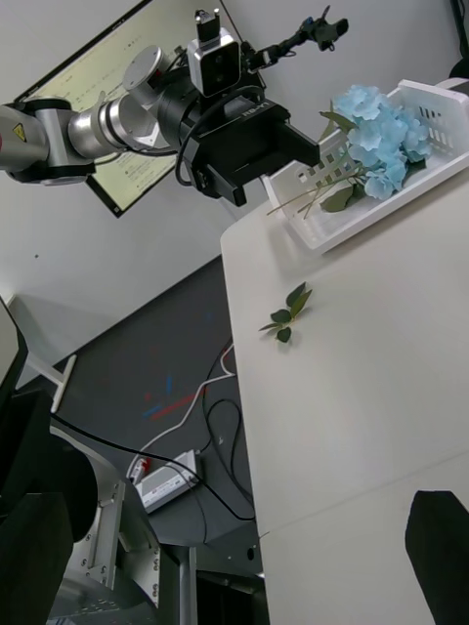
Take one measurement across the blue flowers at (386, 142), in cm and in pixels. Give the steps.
Physical size ≈ 20.5 cm
Endpoints: (355, 86), (406, 178)
Size in the image = √((406 − 355)² + (178 − 86)²) = 105 px
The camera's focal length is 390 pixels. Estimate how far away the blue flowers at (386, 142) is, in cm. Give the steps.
Distance from the camera = focal length × physical size / size in the image = 390 × 20.5 / 105 = 76.1 cm
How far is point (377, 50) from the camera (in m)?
2.180
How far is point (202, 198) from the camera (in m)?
2.647
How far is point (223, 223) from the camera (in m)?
2.776
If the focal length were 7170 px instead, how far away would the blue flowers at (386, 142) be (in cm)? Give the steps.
Distance from the camera = focal length × physical size / size in the image = 7170 × 20.5 / 105 = 1399.9 cm
